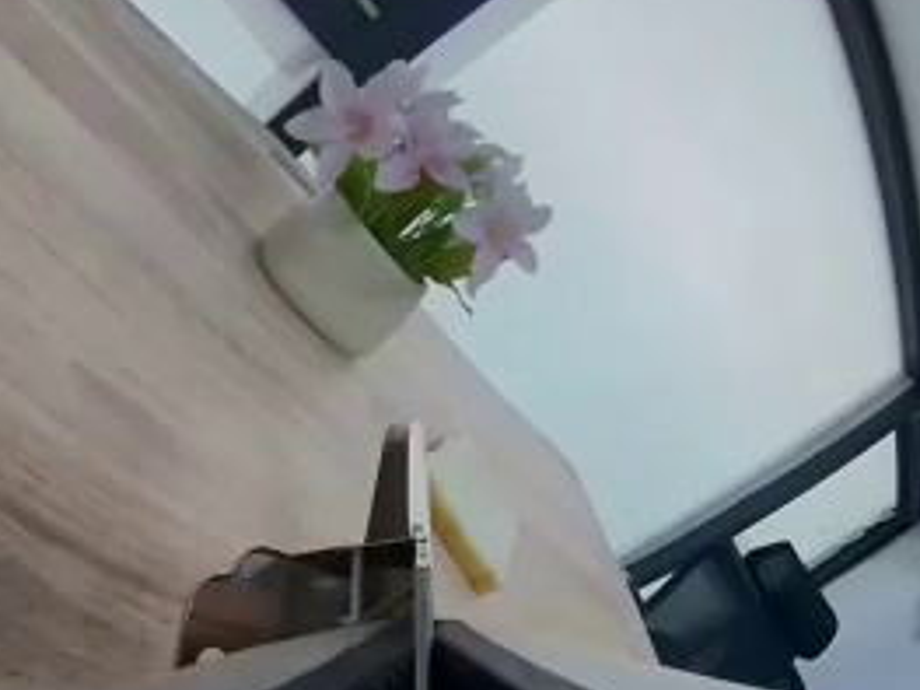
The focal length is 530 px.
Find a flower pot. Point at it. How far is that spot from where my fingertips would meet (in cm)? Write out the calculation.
Where the fingertips would meet: at (457, 604), depth ≈ 11.0 cm
Flower pot: at (341, 274), depth ≈ 35.8 cm
Ahead = object depth - fingertip depth = 35.8 - 11.0 = 24.8 cm
Right of the fingertips ≈ -6.3 cm
Down from the fingertips ≈ -11.3 cm
Distance = √(ahead² + right² + down²) = √(24.8² + (-6.3)² + (-11.3)²) = 28.0 cm
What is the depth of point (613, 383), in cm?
127.9
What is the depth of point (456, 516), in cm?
34.8
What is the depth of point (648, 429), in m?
1.377
